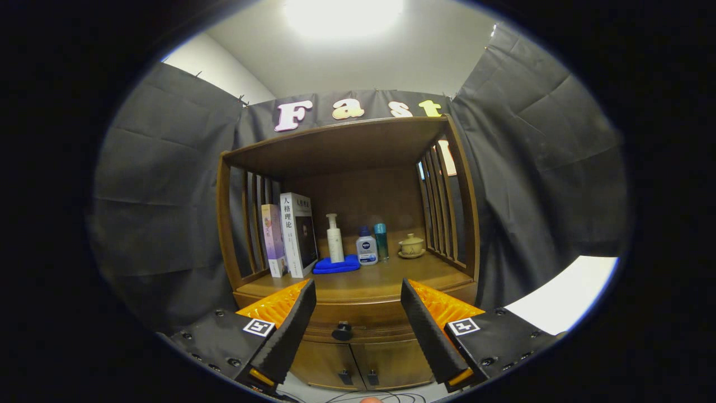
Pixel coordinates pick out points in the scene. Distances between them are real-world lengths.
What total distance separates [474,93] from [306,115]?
146.4 cm

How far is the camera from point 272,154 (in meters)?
0.413

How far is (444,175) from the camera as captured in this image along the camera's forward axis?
0.407 m

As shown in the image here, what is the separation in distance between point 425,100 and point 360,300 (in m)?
1.902

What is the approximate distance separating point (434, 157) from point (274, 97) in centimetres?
256.7

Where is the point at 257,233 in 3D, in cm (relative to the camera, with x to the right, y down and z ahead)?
(-31.3, 8.4, 47.5)

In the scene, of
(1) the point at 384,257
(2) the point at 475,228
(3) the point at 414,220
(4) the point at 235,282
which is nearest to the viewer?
(2) the point at 475,228

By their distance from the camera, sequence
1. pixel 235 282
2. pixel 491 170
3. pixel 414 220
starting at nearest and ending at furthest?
1. pixel 235 282
2. pixel 414 220
3. pixel 491 170

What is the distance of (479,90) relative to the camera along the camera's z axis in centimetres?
93.2

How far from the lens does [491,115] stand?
2.944 ft

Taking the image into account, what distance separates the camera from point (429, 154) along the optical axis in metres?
0.510

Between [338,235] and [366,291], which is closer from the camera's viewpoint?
[366,291]

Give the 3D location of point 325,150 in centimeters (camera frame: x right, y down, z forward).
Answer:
(-9.8, -17.7, 45.9)

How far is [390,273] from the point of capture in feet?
1.417

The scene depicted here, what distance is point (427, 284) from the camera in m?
0.331

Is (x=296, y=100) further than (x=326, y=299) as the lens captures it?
Yes

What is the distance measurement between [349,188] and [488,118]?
47.94 inches

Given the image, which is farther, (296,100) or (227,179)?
(296,100)

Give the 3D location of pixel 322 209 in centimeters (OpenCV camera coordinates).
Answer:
(-15.1, 0.3, 67.7)

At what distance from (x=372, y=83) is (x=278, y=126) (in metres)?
1.391

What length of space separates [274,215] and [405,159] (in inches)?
18.37

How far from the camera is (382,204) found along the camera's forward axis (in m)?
0.665

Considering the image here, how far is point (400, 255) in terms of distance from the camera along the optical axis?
56.4cm
